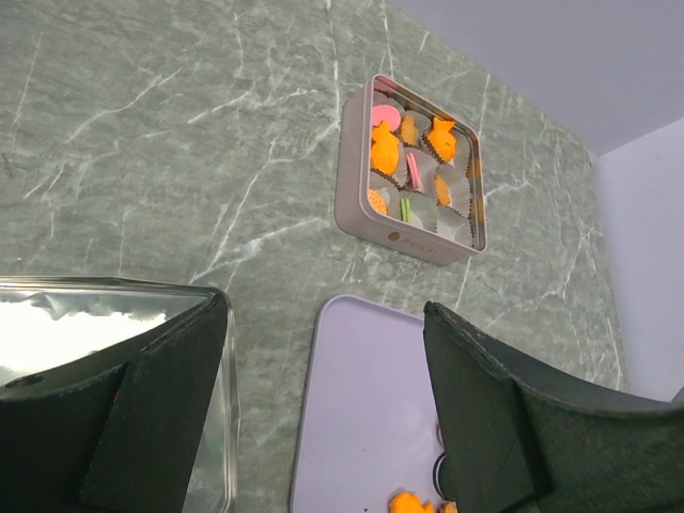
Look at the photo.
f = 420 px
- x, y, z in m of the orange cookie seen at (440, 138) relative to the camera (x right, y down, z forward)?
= (0.130, -0.157, 0.542)
